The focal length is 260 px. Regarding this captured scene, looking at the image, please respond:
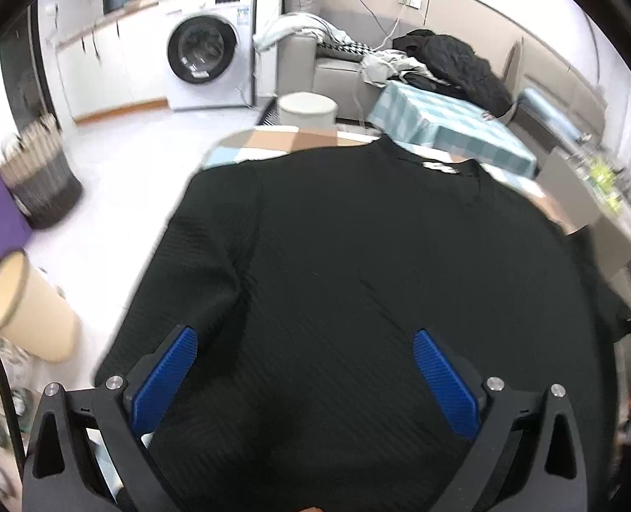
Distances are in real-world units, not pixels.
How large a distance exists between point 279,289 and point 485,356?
20.5cm

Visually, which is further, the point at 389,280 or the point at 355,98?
the point at 355,98

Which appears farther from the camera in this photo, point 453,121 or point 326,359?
point 453,121

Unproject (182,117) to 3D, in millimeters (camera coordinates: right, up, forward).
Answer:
(-1009, 1067, 1599)

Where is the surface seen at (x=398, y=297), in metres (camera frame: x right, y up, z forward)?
(0.076, -0.038, 0.228)

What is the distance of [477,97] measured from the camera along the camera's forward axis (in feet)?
3.708

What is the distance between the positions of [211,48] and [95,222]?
132.3 centimetres

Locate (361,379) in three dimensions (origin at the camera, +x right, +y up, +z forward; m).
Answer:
(0.036, -0.094, 0.181)

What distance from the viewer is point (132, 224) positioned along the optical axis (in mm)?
949

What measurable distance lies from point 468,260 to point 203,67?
1.954 m

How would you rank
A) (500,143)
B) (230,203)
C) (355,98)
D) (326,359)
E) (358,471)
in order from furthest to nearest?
(355,98) → (500,143) → (230,203) → (326,359) → (358,471)

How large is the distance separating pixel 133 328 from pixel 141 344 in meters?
0.017

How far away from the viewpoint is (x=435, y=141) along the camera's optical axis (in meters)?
0.826

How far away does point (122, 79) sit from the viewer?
1.384 meters

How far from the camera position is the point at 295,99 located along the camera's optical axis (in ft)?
4.060

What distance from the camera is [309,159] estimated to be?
0.338 m

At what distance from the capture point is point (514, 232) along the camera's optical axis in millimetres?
309

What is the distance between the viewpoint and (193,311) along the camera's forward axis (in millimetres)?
179

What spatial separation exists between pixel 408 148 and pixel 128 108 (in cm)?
251.2

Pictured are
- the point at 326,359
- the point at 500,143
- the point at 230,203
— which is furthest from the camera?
the point at 500,143

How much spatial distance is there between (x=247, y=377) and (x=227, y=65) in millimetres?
1811

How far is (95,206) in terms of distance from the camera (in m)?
1.003
